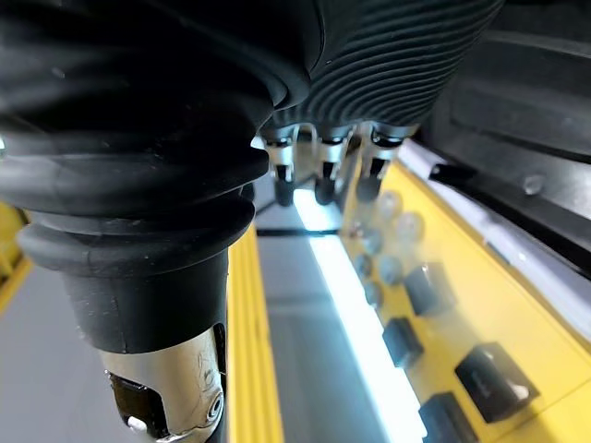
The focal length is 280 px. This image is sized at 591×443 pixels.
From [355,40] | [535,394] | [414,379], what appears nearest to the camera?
[355,40]

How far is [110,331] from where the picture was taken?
0.065m

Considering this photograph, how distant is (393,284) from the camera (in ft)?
2.752

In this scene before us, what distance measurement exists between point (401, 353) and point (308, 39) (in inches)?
35.87

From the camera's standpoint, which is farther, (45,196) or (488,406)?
(488,406)

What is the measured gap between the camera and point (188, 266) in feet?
0.209

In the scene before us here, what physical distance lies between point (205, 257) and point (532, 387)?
63.8 centimetres

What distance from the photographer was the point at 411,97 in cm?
9.5

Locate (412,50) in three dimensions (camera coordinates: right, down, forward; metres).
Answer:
(0.034, -0.050, 0.076)

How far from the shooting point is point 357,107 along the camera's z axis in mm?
100

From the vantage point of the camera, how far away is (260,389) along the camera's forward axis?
1.211 feet

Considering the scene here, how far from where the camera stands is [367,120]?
0.108 meters

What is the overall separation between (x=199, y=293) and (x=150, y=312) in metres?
0.011

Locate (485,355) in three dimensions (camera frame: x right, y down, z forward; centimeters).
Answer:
(37.8, 23.2, 54.1)

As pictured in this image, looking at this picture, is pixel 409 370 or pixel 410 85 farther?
pixel 409 370

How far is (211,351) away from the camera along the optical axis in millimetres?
82

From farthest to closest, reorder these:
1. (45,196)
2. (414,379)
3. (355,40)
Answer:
1. (414,379)
2. (355,40)
3. (45,196)

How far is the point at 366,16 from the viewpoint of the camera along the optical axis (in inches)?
2.58

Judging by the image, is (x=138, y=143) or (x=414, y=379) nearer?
(x=138, y=143)

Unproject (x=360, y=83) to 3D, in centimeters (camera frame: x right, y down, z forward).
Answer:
(2.2, -4.7, 8.7)

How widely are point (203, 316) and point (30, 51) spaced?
0.060m

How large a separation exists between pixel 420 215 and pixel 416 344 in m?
0.347

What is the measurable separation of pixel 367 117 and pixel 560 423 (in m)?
0.604
